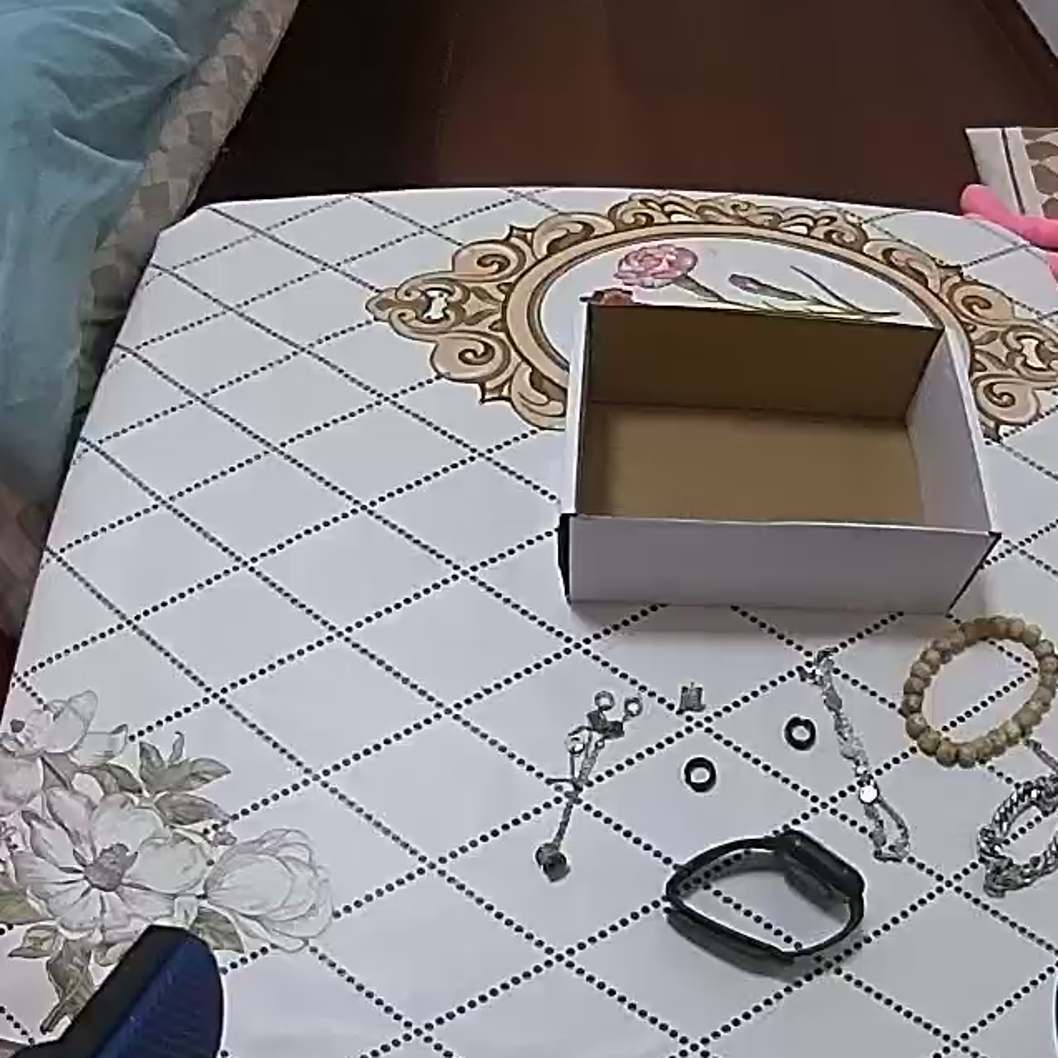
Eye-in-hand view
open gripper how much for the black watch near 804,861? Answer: around 50mm
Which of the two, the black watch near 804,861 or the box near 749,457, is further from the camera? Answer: the box
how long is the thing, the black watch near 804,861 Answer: around 77mm
